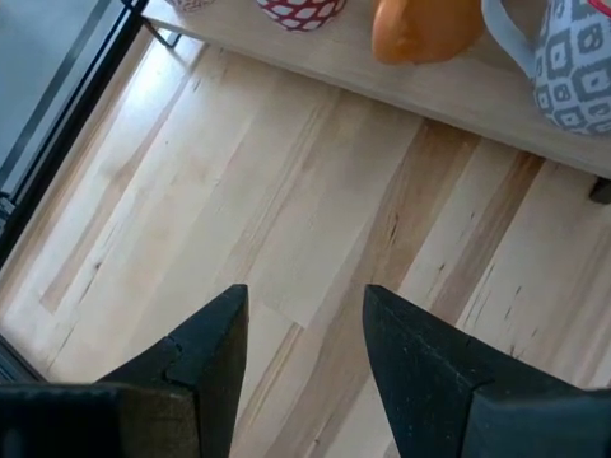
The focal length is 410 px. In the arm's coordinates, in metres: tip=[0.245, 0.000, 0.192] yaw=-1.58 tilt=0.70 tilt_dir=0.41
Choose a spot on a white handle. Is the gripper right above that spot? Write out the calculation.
White handle: pixel (507, 33)
Going straight down, the gripper lands at: (383, 334)
Offset right in the image: about 0.084 m
Offset up in the image: about 0.146 m
Image right, in the arm's axes = (cos(yaw), sin(yaw)) = (cos(-1.58), sin(-1.58)) = (-0.009, -1.000)
Image up, in the arm's axes = (-sin(yaw), cos(yaw)) = (1.000, -0.009)
Move = offset right * image right + offset up * image up = 0.084 * (-0.009, -1.000) + 0.146 * (1.000, -0.009) = (0.145, -0.085) m
Target = tip + move = (0.245, 0.000) + (0.145, -0.085) = (0.390, -0.085) m
Distance to move = sqrt(0.145^2 + (-0.085)^2) = 0.168 m
Lined up (within 0.02 m)? 0.168 >= 0.02, so no
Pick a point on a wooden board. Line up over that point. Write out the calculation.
Wooden board: pixel (470, 90)
Going straight down, the gripper lands at: (383, 334)
Offset right in the image: about 0.072 m
Offset up in the image: about 0.152 m
Image right, in the arm's axes = (cos(yaw), sin(yaw)) = (cos(-1.58), sin(-1.58)) = (-0.009, -1.000)
Image up, in the arm's axes = (-sin(yaw), cos(yaw)) = (1.000, -0.009)
Move = offset right * image right + offset up * image up = 0.072 * (-0.009, -1.000) + 0.152 * (1.000, -0.009) = (0.151, -0.073) m
Target = tip + move = (0.245, 0.000) + (0.151, -0.073) = (0.396, -0.073) m
Distance to move = sqrt(0.151^2 + (-0.073)^2) = 0.168 m
Lined up already (within 0.02 m)? 0.168 >= 0.02, so no
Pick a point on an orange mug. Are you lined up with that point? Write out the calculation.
Orange mug: pixel (425, 29)
Going straight down, the gripper lands at: (383, 334)
Offset right in the image: about 0.046 m
Offset up in the image: about 0.161 m
Image right, in the arm's axes = (cos(yaw), sin(yaw)) = (cos(-1.58), sin(-1.58)) = (-0.009, -1.000)
Image up, in the arm's axes = (-sin(yaw), cos(yaw)) = (1.000, -0.009)
Move = offset right * image right + offset up * image up = 0.046 * (-0.009, -1.000) + 0.161 * (1.000, -0.009) = (0.161, -0.047) m
Target = tip + move = (0.245, 0.000) + (0.161, -0.047) = (0.406, -0.047) m
Distance to move = sqrt(0.161^2 + (-0.047)^2) = 0.168 m
Lined up (within 0.02 m)? 0.168 >= 0.02, so no
